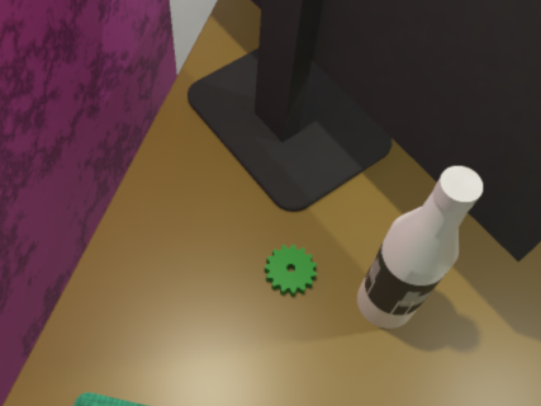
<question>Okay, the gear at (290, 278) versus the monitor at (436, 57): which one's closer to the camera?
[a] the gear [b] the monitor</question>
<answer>[b]</answer>
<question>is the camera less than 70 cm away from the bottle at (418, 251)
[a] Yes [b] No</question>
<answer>[a]</answer>
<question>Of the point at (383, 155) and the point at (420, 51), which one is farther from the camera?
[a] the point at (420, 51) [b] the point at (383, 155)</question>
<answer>[b]</answer>
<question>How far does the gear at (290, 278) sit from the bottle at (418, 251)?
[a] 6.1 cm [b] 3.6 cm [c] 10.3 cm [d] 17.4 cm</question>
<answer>[d]</answer>
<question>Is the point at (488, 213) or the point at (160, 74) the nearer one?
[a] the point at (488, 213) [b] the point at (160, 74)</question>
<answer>[a]</answer>
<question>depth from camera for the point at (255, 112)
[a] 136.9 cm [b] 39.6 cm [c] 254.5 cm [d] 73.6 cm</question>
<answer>[d]</answer>
